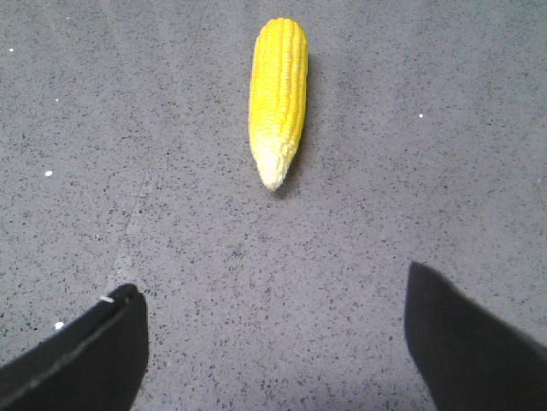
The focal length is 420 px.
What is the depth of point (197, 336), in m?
0.261
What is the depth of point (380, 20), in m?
0.476
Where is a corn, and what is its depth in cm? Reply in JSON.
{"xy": [278, 95], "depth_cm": 33.3}
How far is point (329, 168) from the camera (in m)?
0.343
